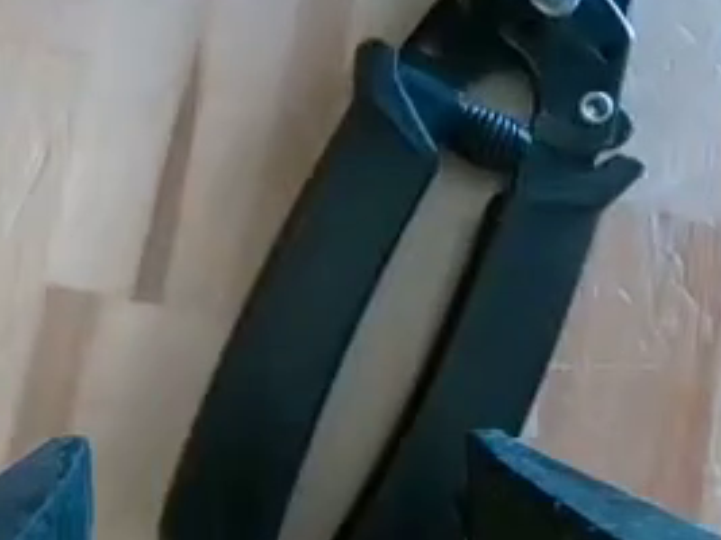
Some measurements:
**How far is point <527, 228> from point <141, 417>? Answer in centimeters.**
About 7.1 cm

**From point <247, 20>, how far is point <344, 47>? Answer in centimeters.**
About 1.8 cm

**Checking: how far is point <247, 20> from my camera right now? Answer in centimeters.**
About 15.9 cm

**Camera distance of point <460, 271>? Answer in centimeters.**
About 15.8 cm

**what is distance of point <344, 47> to the camera
Answer in centimeters.**
About 16.1 cm

**Give me the range from the camera to point <527, 228>. Answer in centimeters.**
About 15.3 cm

